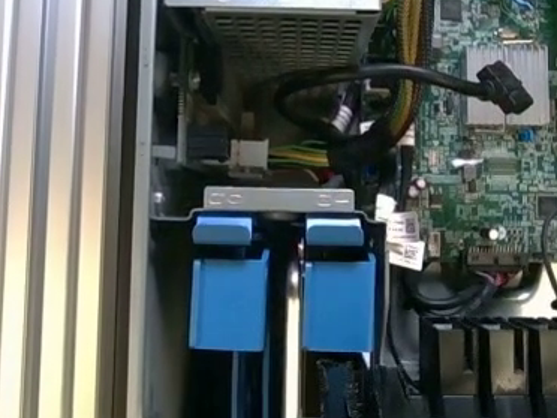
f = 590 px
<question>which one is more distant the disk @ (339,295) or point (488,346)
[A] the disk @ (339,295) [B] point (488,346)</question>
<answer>B</answer>
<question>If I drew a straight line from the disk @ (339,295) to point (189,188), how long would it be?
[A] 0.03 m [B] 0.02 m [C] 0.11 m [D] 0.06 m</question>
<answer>D</answer>
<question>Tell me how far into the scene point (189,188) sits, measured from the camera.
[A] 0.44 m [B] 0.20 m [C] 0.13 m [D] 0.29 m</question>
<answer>B</answer>
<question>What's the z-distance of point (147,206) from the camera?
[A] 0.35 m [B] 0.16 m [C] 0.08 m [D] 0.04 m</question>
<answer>B</answer>
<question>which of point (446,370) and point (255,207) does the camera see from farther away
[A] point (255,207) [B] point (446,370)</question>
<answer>B</answer>
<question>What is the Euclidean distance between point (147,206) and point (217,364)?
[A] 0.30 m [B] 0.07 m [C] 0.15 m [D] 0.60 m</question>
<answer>B</answer>
